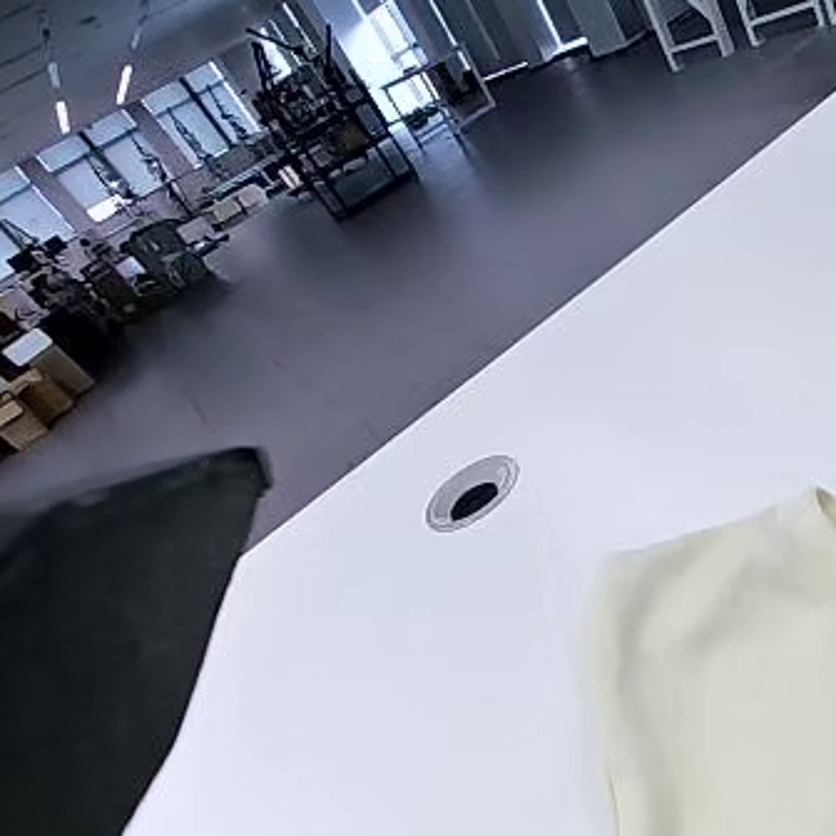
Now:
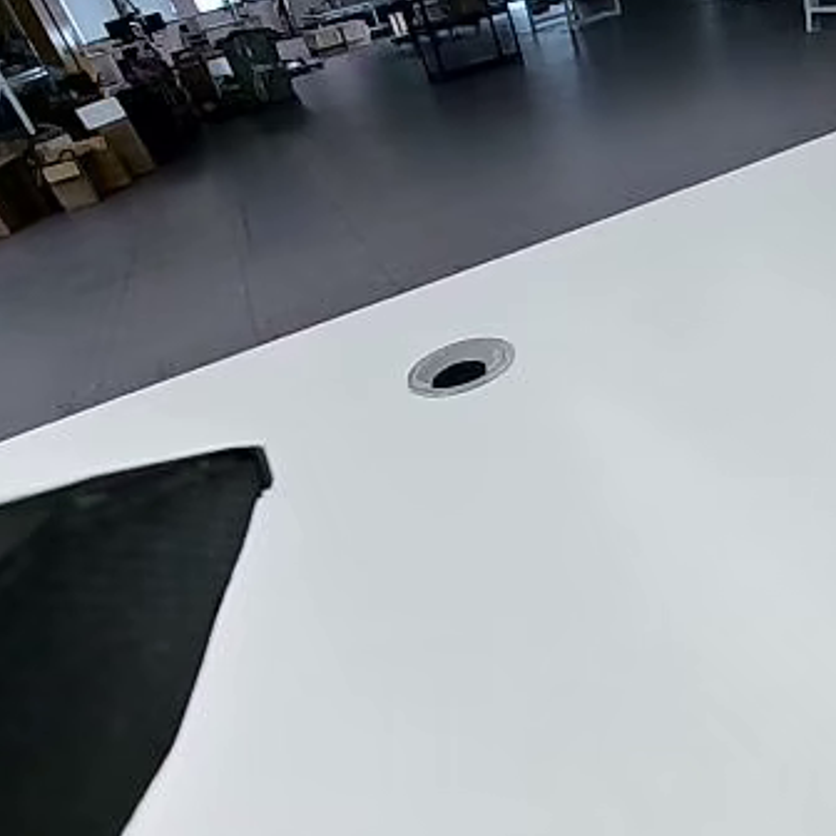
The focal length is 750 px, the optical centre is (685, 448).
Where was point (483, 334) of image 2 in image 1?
[484, 455]
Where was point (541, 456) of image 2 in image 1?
[574, 553]
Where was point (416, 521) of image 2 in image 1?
[481, 648]
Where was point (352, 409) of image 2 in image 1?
[383, 562]
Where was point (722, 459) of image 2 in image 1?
[739, 505]
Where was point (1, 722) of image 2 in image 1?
on the gripper
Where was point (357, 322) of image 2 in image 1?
[357, 479]
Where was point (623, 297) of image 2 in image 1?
[596, 382]
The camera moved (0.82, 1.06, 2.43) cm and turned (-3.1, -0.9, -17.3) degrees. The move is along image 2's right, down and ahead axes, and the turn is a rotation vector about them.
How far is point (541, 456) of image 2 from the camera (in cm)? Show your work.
Match in image 1: (574, 553)
Lens distortion: small
With the camera's turn undone = (574, 553) rotated by (3.1, 0.9, 17.3) degrees = (566, 477)
Shift in x = 566 - 541 = 25 px
Pixels from centre = 566 - 685 = -119 px
Depth = (focal length * move right - pixels from centre * move ahead) / shift = (750 * 0.82 - (-119) * 2.43) / 25 = (615 - (-289.17)) / 25 = 904.17 / 25 = 36.2 cm
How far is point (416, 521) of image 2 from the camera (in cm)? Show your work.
Match in image 1: (481, 648)
Lens distortion: small
With the camera's turn undone = (481, 648) rotated by (3.1, 0.9, 17.3) degrees = (452, 538)
Shift in x = 452 - 416 = 36 px
Pixels from centre = 452 - 685 = -233 px
Depth = (focal length * move right - pixels from centre * move ahead) / shift = (750 * 0.82 - (-233) * 2.43) / 36 = (615 - (-566.19)) / 36 = 1181.19 / 36 = 32.8 cm
